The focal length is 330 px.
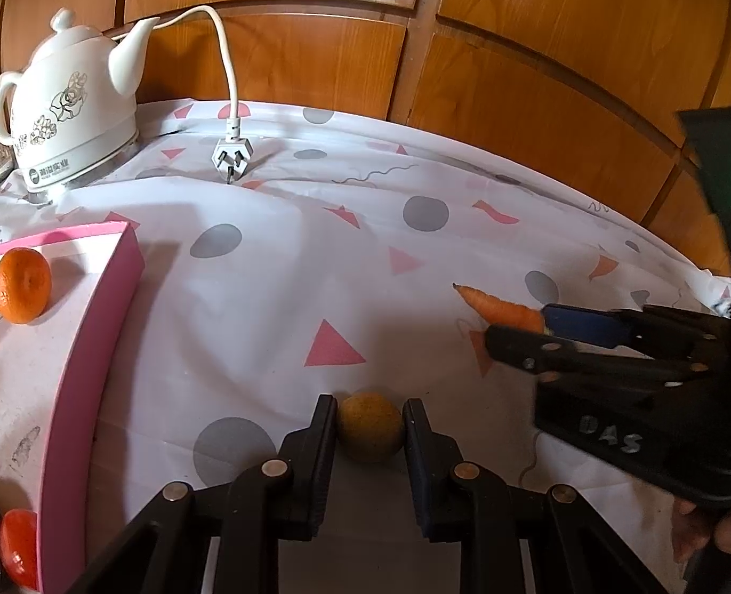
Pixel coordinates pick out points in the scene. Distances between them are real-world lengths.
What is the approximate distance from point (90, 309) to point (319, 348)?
0.099 metres

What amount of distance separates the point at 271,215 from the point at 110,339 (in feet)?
0.364

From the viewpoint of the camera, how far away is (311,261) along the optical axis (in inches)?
6.69

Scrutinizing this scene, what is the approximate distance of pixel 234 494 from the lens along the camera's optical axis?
62 mm

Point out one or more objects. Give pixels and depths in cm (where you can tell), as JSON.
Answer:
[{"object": "white teapot-shaped kettle", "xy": [71, 114]}, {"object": "pink-walled tray", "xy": [103, 322], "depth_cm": 10.2}, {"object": "carrot", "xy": [491, 304], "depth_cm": 18.3}, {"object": "small round yellow-brown fruit", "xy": [370, 429], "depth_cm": 10.1}, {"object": "mandarin", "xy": [22, 285]}]

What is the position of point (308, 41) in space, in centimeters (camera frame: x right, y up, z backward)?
(-5.9, 26.9, -26.3)

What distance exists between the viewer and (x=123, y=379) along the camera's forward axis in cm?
10.3

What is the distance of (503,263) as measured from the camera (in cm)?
21.5

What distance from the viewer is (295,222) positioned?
18.0 centimetres

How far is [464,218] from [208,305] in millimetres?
168

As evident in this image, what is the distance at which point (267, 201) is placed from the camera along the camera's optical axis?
18.3 cm

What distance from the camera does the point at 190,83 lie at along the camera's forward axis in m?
0.288

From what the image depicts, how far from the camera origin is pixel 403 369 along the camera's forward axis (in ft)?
0.469

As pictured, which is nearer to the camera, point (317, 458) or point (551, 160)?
point (317, 458)

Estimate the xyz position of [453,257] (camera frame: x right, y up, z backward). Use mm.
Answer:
(57, 26, -207)

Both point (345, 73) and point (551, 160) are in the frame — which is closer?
point (345, 73)

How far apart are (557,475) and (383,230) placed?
0.173 metres
